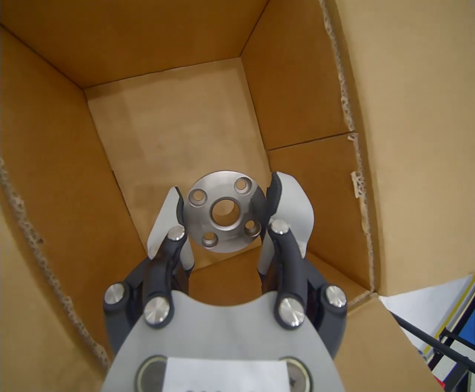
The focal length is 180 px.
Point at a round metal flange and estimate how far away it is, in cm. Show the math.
Position in the image: (216, 187)
Edges: (215, 252), (231, 171)
Span in pixels = sqrt((231 - 215)^2 + (252 - 171)^2) = 83 px
Real span ≈ 5.3 cm
Distance = focal length * real span / span in pixels = 180 * 5.3 / 83 = 11.5 cm
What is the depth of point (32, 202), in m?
0.10
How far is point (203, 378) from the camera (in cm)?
4.3
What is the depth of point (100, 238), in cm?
16.3
